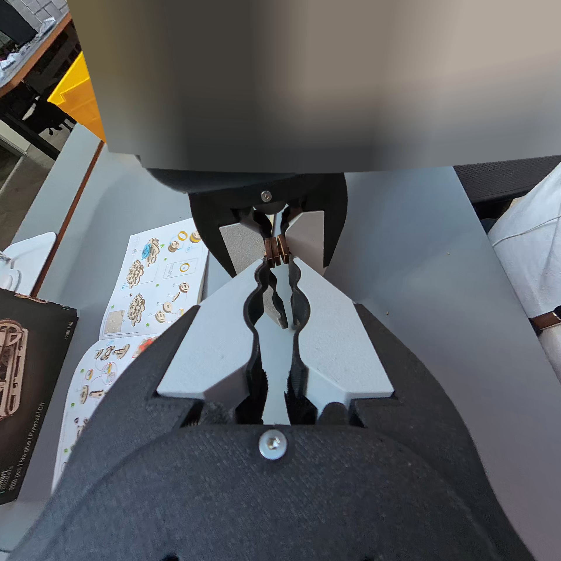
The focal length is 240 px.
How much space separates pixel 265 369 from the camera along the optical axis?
0.201 metres

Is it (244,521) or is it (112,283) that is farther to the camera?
(112,283)

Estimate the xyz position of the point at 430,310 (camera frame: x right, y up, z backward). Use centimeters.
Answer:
(11.3, -2.2, -17.7)

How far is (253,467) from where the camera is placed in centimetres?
4.7

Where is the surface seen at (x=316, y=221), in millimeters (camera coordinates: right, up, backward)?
(22, 36, -143)

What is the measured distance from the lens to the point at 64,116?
2117 millimetres

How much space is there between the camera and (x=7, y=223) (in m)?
2.629

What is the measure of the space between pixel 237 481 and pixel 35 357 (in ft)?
1.147

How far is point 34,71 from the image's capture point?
1643mm

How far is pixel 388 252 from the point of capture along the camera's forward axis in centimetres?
20.7

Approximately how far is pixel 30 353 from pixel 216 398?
0.329 m

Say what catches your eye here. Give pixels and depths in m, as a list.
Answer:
- black box [27,379]: 0.255 m
- open instruction booklet [157,273]: 0.294 m
- yellow bin [79,91]: 0.406 m
- grey table [410,242]: 0.203 m

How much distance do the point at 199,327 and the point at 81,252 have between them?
0.415 meters

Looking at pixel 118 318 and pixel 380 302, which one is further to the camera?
pixel 118 318

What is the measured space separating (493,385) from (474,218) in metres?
0.128

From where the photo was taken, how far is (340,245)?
0.740 feet

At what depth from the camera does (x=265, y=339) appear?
213 mm

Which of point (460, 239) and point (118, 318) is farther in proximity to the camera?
point (118, 318)
